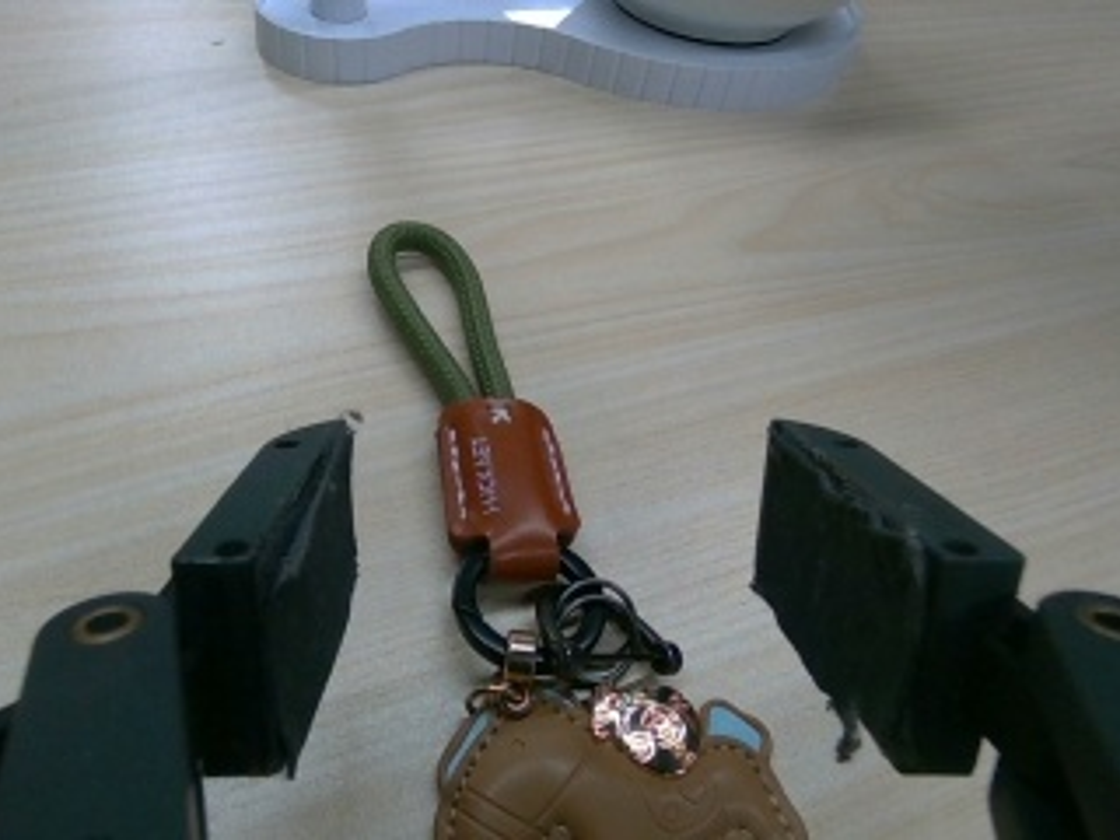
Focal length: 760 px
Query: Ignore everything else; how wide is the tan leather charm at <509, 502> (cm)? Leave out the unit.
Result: 2
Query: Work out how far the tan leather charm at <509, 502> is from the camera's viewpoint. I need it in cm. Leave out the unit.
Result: 14
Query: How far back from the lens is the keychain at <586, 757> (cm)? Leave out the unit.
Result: 12
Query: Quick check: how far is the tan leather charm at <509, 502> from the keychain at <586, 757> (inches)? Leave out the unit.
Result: 2
